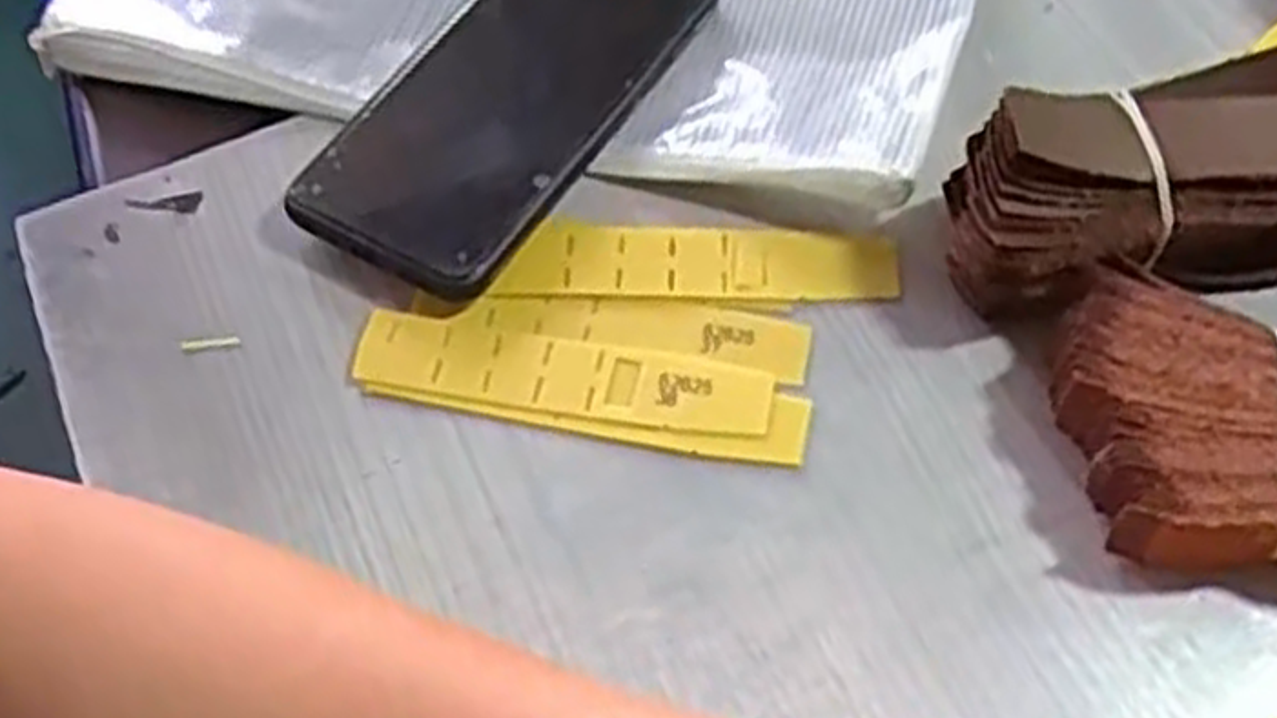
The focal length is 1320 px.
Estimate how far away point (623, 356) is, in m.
0.408
